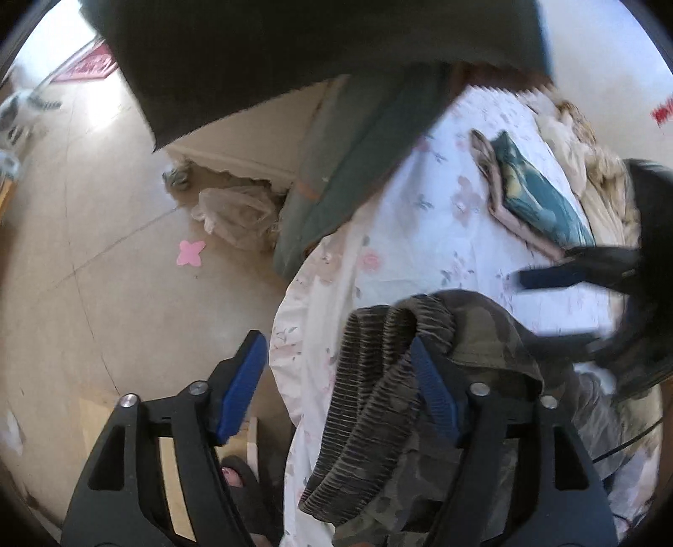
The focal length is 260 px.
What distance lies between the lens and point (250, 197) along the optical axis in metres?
0.543

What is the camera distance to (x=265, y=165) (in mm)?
536

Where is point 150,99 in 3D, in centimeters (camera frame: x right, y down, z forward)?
(-22.5, -20.7, 19.5)

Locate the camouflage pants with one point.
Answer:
[484,337]

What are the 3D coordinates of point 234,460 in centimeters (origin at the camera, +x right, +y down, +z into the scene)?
(-16.9, 30.9, 31.4)

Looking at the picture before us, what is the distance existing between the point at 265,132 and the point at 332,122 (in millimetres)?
309

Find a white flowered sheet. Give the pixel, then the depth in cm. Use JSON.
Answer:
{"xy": [442, 219], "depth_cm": 22.3}

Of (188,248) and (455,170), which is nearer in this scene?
(455,170)

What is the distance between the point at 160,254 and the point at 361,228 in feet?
1.853

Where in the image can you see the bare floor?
(105, 253)

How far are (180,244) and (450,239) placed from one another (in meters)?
0.606

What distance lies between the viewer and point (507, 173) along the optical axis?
0.254m

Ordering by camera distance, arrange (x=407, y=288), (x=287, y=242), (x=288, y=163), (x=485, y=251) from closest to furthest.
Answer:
(x=407, y=288) < (x=485, y=251) < (x=287, y=242) < (x=288, y=163)

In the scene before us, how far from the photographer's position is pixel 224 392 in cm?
6.8

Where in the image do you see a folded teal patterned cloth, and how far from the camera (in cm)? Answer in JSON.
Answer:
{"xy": [539, 198], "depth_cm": 26.1}

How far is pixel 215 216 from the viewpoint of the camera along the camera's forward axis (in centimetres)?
54.4

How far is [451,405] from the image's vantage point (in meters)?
0.065

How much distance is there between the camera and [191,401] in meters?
0.062

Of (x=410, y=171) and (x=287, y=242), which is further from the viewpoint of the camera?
(x=287, y=242)

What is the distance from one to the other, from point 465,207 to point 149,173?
0.801 meters

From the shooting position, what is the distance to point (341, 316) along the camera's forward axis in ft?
0.646

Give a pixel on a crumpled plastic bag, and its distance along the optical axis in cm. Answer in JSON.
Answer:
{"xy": [236, 215], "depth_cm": 54.5}
